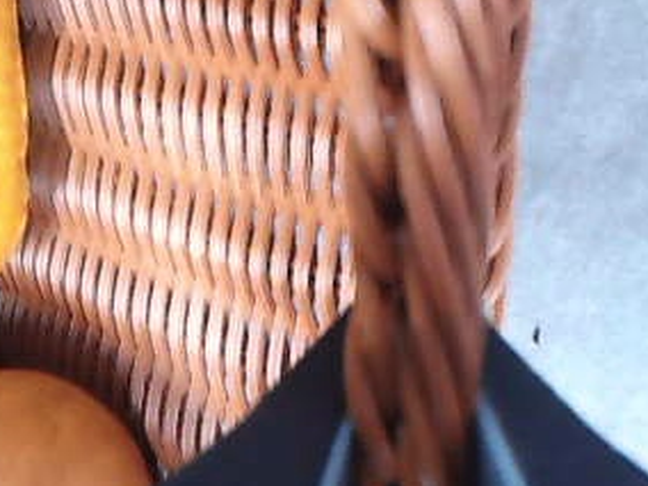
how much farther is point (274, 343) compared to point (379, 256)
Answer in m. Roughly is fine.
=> 0.09 m
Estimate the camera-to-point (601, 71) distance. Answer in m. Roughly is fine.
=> 0.29 m
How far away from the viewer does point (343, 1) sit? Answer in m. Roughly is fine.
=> 0.10 m
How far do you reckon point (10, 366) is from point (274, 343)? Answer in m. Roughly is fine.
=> 0.08 m
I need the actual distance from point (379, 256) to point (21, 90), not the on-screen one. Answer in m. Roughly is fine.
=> 0.13 m
